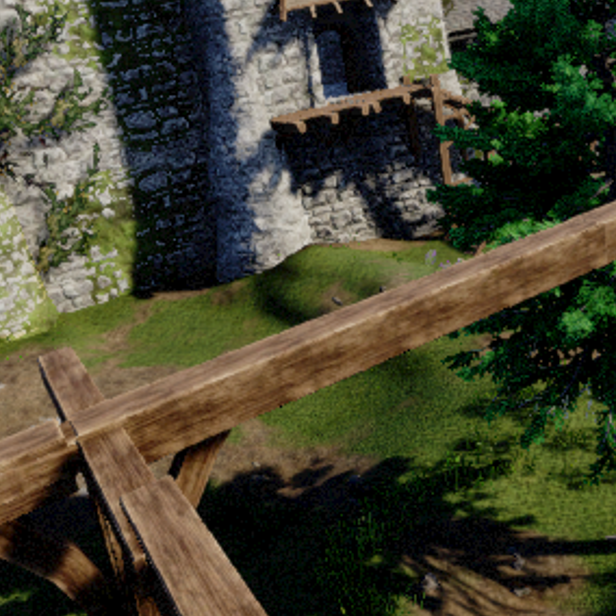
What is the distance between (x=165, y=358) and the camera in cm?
2254

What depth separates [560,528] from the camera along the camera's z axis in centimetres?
1303

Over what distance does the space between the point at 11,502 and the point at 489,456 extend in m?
12.1

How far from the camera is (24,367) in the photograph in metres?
21.7

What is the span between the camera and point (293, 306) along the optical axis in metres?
23.5

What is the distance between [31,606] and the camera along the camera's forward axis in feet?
43.0

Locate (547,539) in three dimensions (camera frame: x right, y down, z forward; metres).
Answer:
(3.87, 3.70, 12.82)

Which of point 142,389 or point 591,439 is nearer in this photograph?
point 142,389

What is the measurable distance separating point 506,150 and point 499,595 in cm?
682

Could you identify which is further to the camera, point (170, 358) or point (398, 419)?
point (170, 358)

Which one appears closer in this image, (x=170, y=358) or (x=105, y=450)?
(x=105, y=450)

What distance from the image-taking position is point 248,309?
80.6 ft

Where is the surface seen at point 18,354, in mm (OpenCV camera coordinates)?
(-9644, 1499, 22549)

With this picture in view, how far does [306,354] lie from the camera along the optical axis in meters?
4.34

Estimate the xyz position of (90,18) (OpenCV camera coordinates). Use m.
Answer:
(-7.93, -10.51, 23.25)

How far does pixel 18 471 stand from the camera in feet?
11.9

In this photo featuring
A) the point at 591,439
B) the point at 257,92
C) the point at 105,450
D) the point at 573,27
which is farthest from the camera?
the point at 257,92

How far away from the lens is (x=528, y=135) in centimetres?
1075

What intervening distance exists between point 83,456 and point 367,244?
80.3 feet

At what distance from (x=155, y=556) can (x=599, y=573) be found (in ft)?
35.5

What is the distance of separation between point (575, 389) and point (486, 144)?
11.8 ft

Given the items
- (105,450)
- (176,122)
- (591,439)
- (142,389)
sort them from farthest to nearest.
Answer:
(176,122)
(591,439)
(142,389)
(105,450)

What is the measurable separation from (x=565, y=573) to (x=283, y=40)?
18956 millimetres
